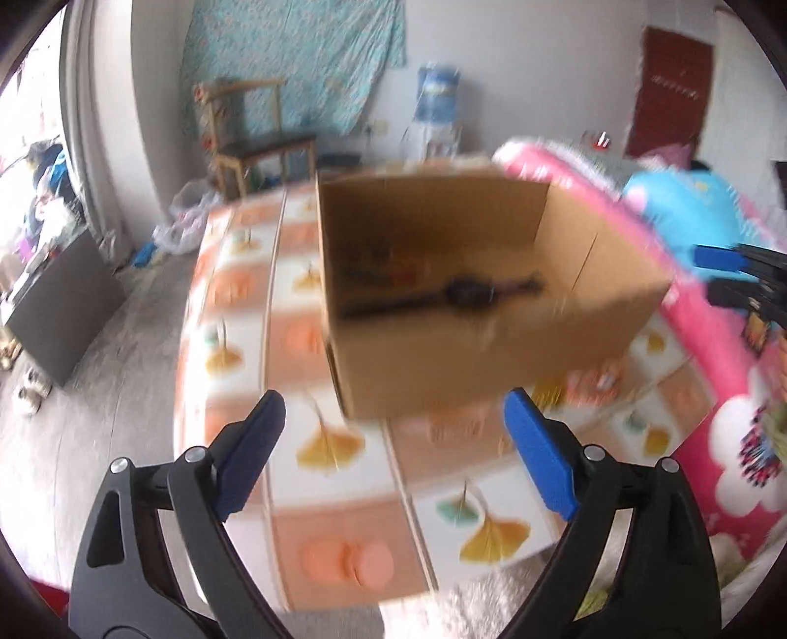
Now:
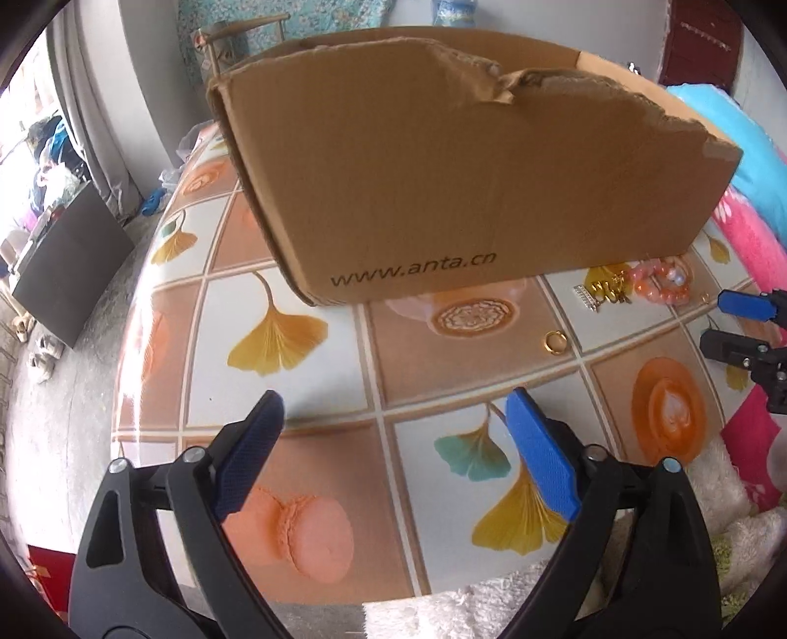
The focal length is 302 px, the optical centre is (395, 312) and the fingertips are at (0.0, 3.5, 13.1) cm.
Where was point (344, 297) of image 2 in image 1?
[374, 415]
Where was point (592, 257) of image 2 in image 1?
[540, 375]
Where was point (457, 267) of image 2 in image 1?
[446, 401]
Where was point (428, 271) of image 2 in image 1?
[429, 401]
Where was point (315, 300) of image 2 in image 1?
[355, 418]
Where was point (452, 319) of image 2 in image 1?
[442, 432]
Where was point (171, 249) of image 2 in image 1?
[221, 360]
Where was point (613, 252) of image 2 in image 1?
[557, 369]
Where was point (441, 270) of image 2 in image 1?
[436, 403]
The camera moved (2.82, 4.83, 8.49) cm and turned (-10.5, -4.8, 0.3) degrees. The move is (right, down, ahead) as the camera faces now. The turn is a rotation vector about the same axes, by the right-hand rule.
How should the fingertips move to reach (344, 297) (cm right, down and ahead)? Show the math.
In image 1: (374, 415)
Lens distortion: too large to triangulate
Depth by eye ≈ 14.3 cm
Right of the camera = (x − centre x) × depth / focal length = (344 − 395) × 14.3 / 302 = -2.4 cm
Down from the camera = (y − centre y) × depth / focal length = (297 − 312) × 14.3 / 302 = -0.7 cm
Offset = (right, down, depth) − fingertips = (-2.4, -0.7, 14.3) − (0.0, 3.5, 13.1) = (-2.4, -4.2, 1.2) cm
Would the fingertips close on that exact spot? no
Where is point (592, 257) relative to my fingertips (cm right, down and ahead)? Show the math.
In image 1: (540, 375)
Lens distortion: too large to triangulate
Depth by eye ≈ 14.9 cm
Right of the camera ≈ 11.6 cm
Down from the camera ≈ -3.3 cm
Offset = (right, down, depth) − fingertips = (11.6, -3.3, 14.9) − (0.0, 3.5, 13.1) = (11.6, -6.8, 1.8) cm
Would the fingertips close on that exact spot? no
